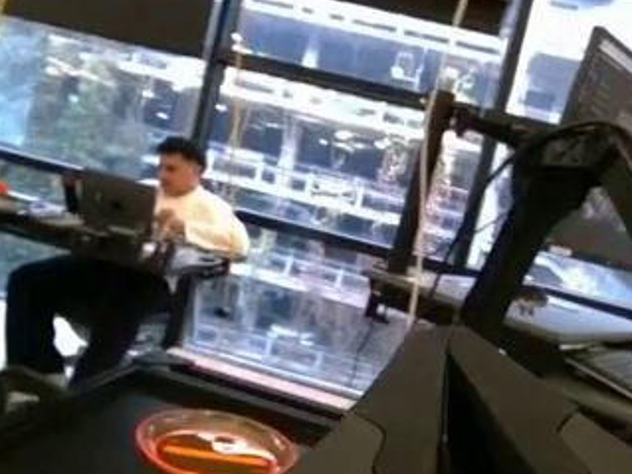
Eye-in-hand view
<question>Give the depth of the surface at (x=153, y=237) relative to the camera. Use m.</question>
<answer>2.19 m</answer>
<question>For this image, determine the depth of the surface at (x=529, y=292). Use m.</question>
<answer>1.35 m</answer>
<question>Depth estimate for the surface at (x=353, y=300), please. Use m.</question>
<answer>3.13 m</answer>
